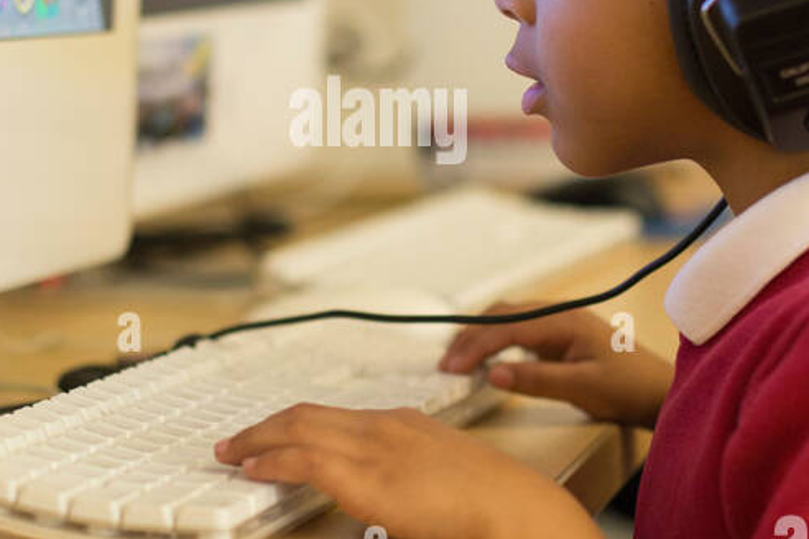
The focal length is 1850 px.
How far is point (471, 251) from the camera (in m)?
1.297
